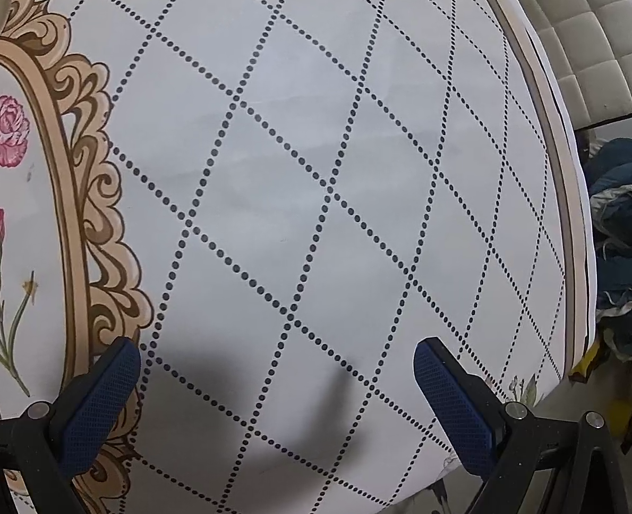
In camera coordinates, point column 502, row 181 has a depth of 7.5 inches.
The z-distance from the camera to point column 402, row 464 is 7.0 inches.
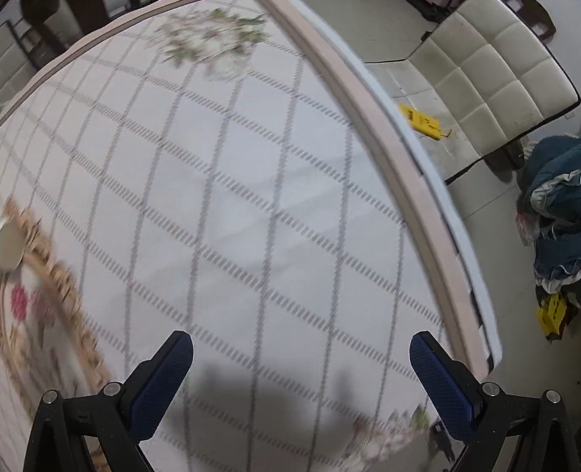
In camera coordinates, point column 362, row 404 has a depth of 7.4 inches.
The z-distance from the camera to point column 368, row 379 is 7.6 inches.
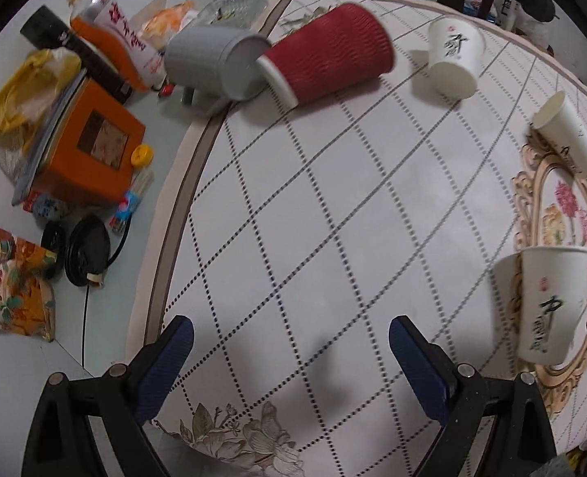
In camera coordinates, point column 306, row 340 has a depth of 6.9 inches.
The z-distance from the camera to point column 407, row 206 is 7.2 inches.
